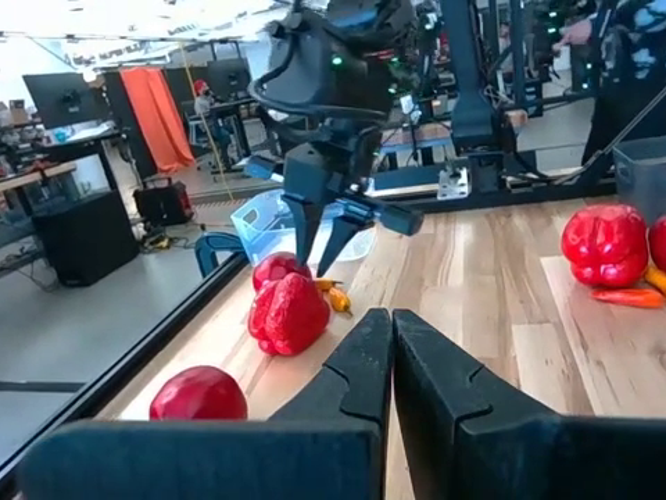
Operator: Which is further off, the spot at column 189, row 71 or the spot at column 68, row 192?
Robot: The spot at column 189, row 71
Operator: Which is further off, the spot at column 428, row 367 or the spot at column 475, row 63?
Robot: The spot at column 475, row 63
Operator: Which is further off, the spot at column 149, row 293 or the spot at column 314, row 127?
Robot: The spot at column 149, row 293
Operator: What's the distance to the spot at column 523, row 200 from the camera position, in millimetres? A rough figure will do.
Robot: About 694 mm
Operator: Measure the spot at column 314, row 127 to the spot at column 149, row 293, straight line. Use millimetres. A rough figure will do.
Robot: About 2896 mm
